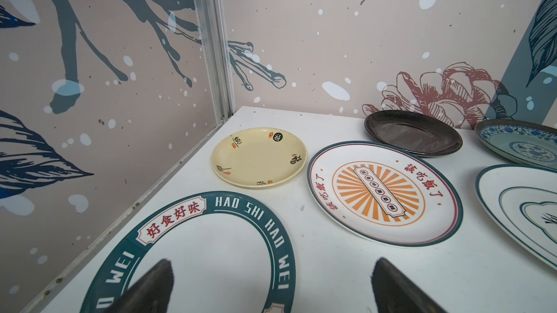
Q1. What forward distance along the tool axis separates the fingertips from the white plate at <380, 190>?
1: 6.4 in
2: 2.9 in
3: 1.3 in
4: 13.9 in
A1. 1

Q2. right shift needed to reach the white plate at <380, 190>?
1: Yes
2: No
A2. 1

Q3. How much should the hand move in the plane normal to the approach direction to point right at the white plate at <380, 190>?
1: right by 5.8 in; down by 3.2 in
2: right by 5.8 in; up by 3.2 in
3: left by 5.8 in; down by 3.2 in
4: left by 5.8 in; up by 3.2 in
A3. 1

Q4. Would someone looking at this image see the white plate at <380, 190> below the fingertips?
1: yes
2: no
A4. 2

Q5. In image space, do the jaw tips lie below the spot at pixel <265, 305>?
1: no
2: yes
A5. 1

